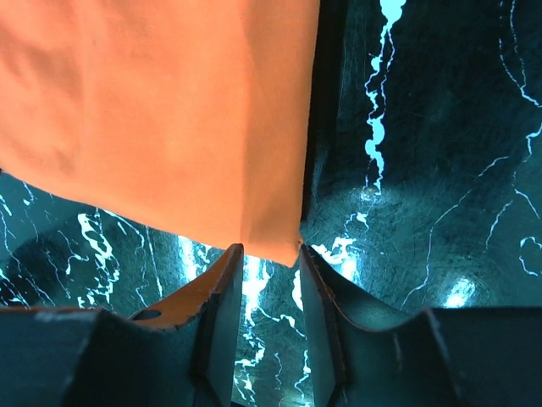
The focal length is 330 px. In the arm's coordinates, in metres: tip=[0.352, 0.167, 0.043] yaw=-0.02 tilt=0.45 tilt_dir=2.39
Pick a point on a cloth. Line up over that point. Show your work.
Cloth: pixel (158, 114)
Going straight down, the gripper lands at: (280, 232)
Offset right in the picture: about -0.054 m
Offset up in the picture: about 0.054 m
Picture right, in the arm's axes = (cos(yaw), sin(yaw)) = (cos(-0.02), sin(-0.02)) = (1.000, -0.020)
Picture up, in the arm's axes = (-sin(yaw), cos(yaw)) = (0.020, 1.000)
Move = offset right * picture right + offset up * picture up = -0.054 * (1.000, -0.020) + 0.054 * (0.020, 1.000) = (-0.053, 0.055) m
Target = tip + move = (0.352, 0.167) + (-0.053, 0.055) = (0.299, 0.222) m
Distance to move = sqrt((-0.053)^2 + 0.055^2) = 0.076 m
Lined up before the move (within 0.02 m)? 0.076 >= 0.02, so no
